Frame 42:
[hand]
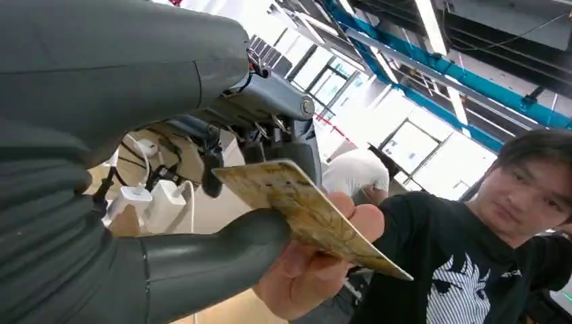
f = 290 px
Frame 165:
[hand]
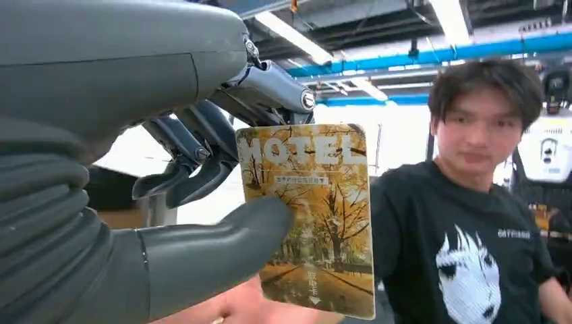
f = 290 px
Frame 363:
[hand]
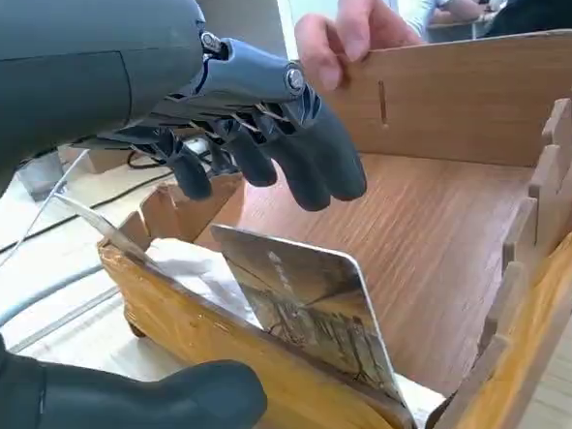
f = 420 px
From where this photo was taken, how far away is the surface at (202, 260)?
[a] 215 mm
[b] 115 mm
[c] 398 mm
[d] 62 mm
[a] 215 mm

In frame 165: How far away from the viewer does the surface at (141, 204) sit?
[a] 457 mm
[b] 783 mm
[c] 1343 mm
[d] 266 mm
[b] 783 mm

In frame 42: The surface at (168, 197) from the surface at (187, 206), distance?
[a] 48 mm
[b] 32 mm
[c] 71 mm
[b] 32 mm

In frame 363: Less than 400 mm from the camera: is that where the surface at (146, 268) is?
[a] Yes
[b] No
[a] Yes

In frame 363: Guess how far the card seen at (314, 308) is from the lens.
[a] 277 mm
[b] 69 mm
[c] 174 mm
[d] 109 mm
[d] 109 mm

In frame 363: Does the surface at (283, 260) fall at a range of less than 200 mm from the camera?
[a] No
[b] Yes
[b] Yes

